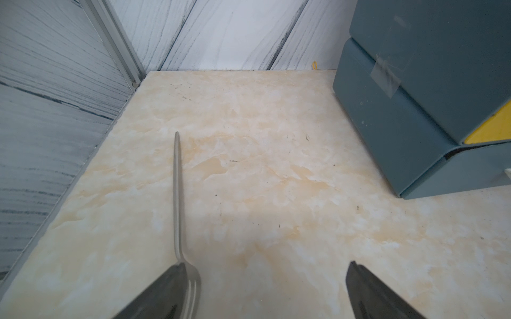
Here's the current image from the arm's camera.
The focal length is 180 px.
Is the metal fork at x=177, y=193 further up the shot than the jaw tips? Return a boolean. True.
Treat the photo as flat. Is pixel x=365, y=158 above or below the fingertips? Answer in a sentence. In the photo, pixel x=365, y=158 is above the fingertips.
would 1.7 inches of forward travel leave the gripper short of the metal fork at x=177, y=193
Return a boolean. true
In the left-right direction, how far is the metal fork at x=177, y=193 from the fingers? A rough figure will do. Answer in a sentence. That's 4 inches left.
